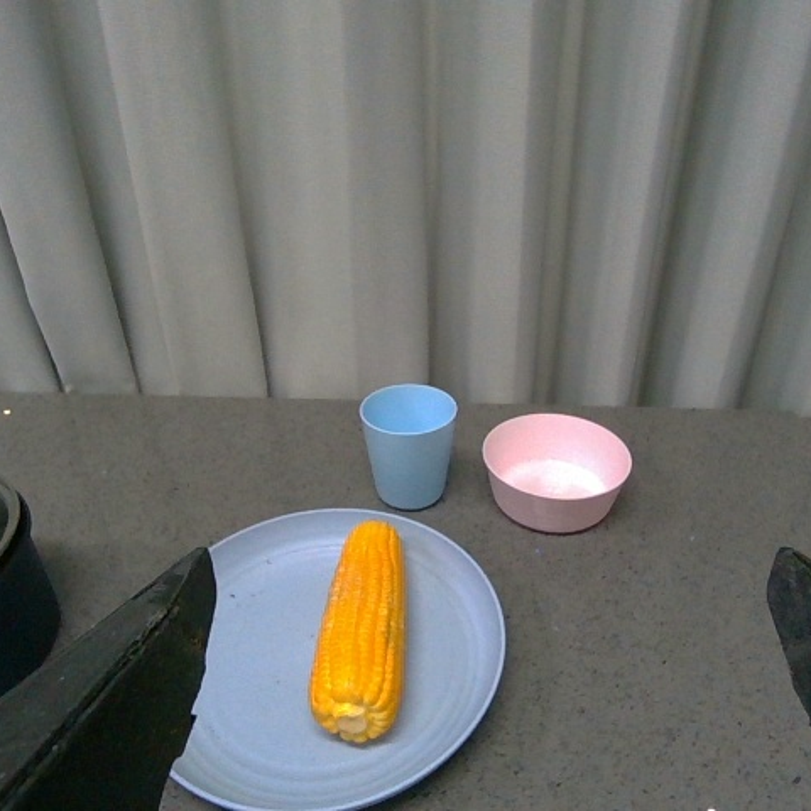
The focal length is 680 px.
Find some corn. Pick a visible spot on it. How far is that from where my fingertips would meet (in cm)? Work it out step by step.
Where the fingertips would meet: at (476, 564), depth ≈ 10.0 cm
Corn: at (357, 676), depth ≈ 35.8 cm
Forward = object depth - fingertip depth = 35.8 - 10.0 = 25.8 cm
Right of the fingertips ≈ -4.3 cm
Down from the fingertips ≈ 11.8 cm
Distance = √(forward² + right² + down²) = √(25.8² + (-4.3)² + 11.8²) = 28.7 cm
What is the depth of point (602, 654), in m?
0.429
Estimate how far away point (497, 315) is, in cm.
66.9
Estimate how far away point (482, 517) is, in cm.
54.9
